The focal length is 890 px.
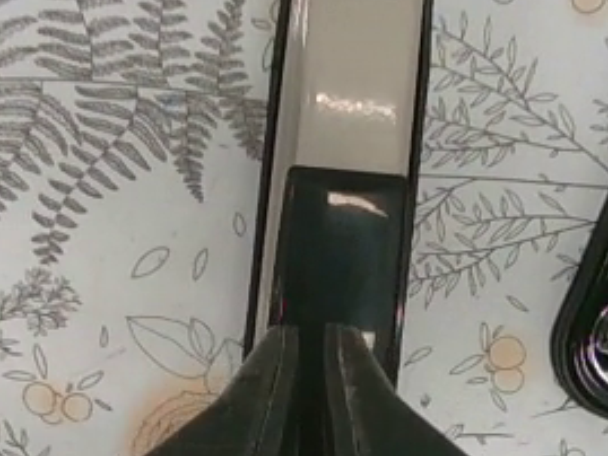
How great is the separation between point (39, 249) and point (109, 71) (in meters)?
0.052

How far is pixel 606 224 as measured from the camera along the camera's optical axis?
23.4 centimetres

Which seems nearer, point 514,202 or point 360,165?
point 360,165

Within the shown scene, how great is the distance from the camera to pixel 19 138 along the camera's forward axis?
0.777 ft

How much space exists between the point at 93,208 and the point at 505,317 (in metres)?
0.115

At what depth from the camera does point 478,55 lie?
23.3 cm

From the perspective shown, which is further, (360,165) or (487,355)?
(487,355)

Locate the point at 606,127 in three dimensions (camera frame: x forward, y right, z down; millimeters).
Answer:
(235, 81, -27)

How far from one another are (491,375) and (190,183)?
0.098 metres

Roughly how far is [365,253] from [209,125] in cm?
7.3

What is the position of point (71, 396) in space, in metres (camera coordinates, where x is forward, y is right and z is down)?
(0.246, -0.064, 0.047)

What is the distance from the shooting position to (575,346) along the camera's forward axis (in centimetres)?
23.6

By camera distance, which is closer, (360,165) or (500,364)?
(360,165)

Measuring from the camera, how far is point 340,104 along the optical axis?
18.9 cm

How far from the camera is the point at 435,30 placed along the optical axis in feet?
0.763

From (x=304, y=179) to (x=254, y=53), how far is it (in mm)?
63

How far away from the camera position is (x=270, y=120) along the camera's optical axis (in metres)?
0.234

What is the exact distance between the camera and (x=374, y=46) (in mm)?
192

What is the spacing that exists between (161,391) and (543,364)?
0.106 m

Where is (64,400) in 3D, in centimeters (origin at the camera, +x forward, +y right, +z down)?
(24.6, -6.6, 4.8)

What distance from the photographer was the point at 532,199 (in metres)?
0.238
